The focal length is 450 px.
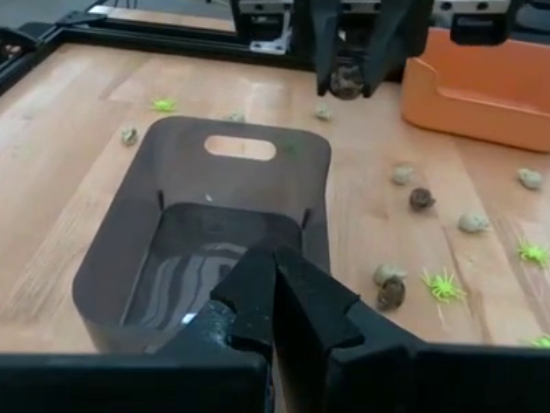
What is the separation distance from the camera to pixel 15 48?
56.7cm

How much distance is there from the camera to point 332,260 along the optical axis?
36.6 centimetres

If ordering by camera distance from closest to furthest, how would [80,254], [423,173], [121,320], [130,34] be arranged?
[121,320] < [80,254] < [423,173] < [130,34]

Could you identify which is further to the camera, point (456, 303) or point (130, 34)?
point (130, 34)

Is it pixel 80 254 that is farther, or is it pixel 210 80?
pixel 210 80

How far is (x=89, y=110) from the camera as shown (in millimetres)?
498

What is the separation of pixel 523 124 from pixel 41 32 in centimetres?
64.3

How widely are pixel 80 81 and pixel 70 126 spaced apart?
4.49 inches

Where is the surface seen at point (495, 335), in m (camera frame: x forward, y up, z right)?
(0.332, -0.090, 0.153)

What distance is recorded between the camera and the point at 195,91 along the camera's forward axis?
1.856 ft

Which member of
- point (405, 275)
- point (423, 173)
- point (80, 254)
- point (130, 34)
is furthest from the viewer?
point (130, 34)

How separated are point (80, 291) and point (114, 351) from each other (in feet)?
0.118

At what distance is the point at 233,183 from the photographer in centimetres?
38.0

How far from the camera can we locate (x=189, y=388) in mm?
36

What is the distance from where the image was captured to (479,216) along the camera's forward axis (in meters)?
0.437

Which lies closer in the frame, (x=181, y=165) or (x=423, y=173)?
(x=181, y=165)

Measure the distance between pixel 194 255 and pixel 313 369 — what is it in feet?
0.935

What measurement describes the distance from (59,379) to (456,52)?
66.3 cm

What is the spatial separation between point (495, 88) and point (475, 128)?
0.128 metres

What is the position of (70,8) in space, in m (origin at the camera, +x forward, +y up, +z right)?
(3.211, 1.521, -1.569)

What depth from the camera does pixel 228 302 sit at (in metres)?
0.075

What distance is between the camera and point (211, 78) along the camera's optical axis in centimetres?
60.0

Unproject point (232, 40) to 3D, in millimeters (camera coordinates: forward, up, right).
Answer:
(679, 257, -67)
